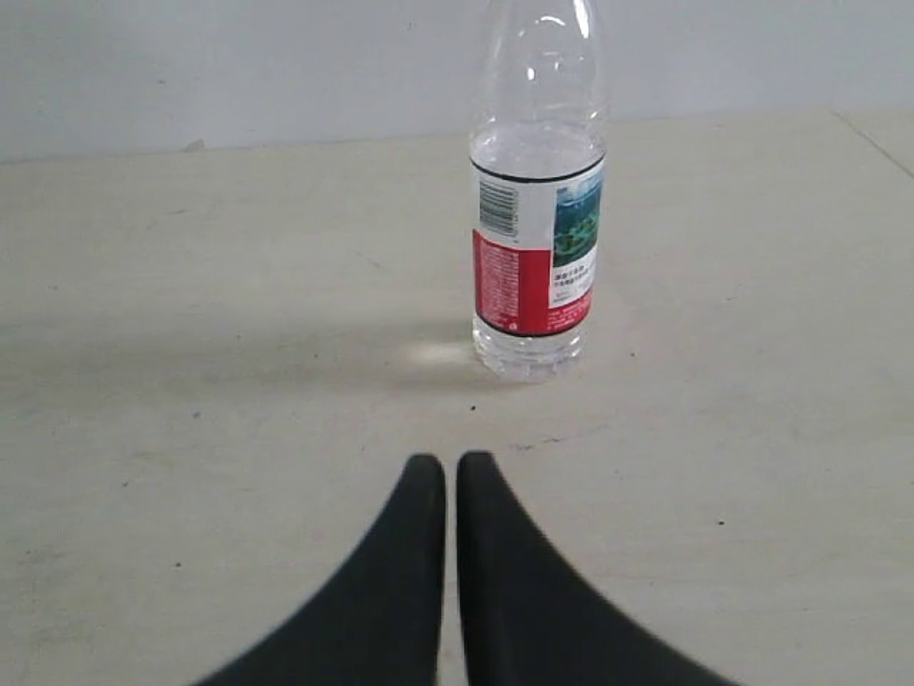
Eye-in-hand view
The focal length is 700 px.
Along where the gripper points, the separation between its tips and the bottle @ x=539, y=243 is 0.217 metres.
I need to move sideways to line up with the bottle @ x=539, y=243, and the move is 0.042 metres right.
